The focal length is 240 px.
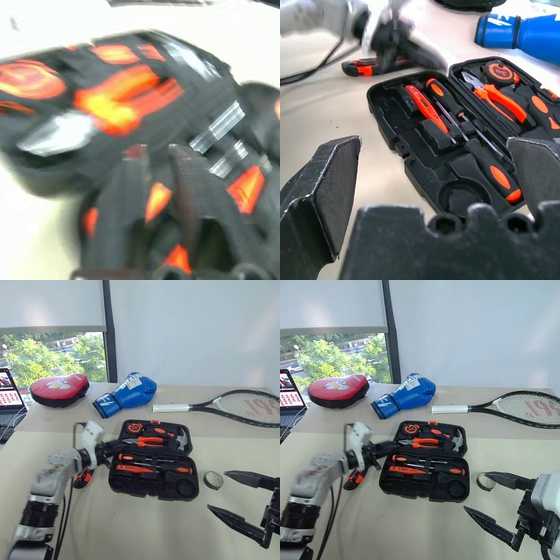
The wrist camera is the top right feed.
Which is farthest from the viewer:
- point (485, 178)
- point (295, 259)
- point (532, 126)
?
point (532, 126)

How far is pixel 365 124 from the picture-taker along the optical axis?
0.334 m

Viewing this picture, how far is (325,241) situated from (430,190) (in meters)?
0.201

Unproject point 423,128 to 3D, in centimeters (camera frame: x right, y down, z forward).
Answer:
(0.5, -1.7, 31.5)

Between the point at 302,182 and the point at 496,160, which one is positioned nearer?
the point at 302,182

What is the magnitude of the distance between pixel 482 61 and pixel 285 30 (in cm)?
31.9

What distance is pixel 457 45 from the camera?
49.9 centimetres

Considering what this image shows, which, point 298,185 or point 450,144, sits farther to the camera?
point 450,144

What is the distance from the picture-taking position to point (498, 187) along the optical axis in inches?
10.67

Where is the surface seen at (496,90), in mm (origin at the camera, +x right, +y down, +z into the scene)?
(124, -80, 379)

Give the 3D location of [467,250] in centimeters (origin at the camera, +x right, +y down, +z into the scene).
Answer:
(0.9, 2.0, 4.4)

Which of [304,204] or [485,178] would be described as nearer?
[304,204]

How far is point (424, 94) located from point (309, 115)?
171 mm

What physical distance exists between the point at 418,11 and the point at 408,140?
0.438 m

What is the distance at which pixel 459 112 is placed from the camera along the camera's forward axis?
34.3 cm

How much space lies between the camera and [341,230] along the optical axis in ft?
0.238

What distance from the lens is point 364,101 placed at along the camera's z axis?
364mm

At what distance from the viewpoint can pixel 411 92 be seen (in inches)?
13.94

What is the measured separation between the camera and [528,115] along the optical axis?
13.99 inches

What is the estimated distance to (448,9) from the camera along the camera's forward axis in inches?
24.54

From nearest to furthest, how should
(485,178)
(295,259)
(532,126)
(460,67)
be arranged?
(295,259)
(485,178)
(532,126)
(460,67)

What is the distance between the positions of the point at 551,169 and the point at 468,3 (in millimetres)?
625

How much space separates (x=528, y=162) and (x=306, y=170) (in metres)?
0.074
